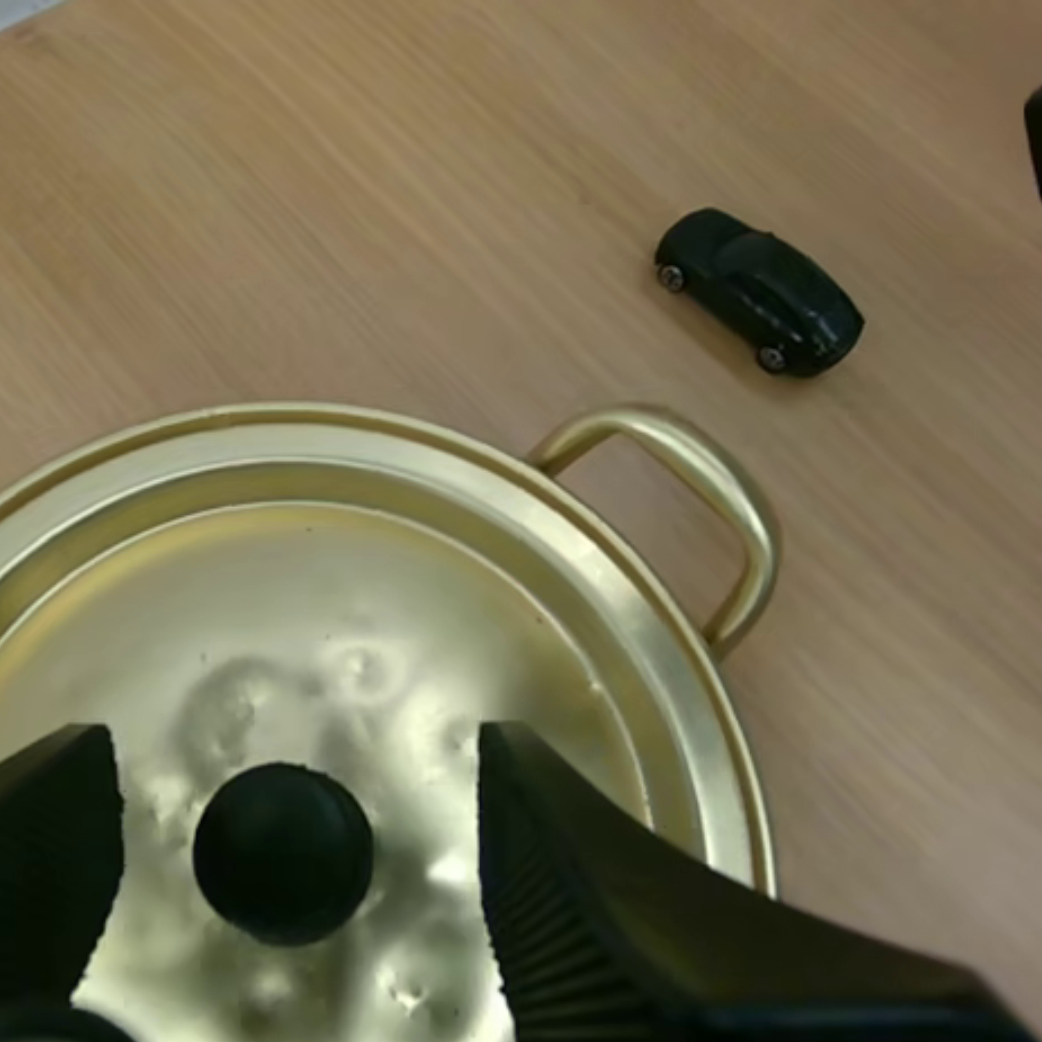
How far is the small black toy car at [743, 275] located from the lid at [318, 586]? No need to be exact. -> 180 millimeters
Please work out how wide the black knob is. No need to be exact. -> 27 millimeters
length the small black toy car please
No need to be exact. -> 66 millimeters
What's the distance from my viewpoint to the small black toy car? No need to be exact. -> 269 millimeters
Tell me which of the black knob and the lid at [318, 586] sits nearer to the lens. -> the black knob
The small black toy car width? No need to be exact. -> 29 millimeters
